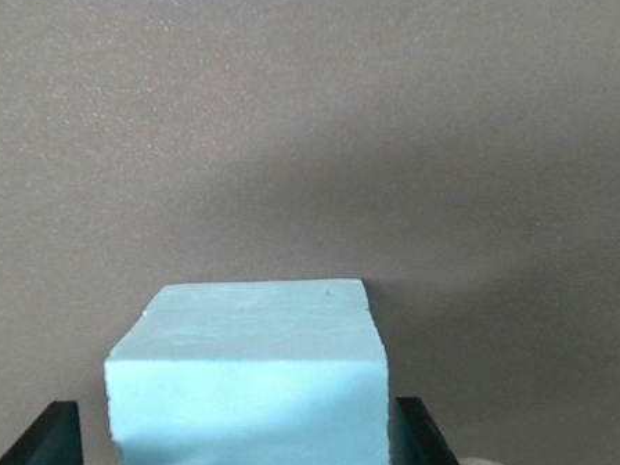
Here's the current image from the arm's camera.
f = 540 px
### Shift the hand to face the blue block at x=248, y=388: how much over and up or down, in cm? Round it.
1 right; 3 up

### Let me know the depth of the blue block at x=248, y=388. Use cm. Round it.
11

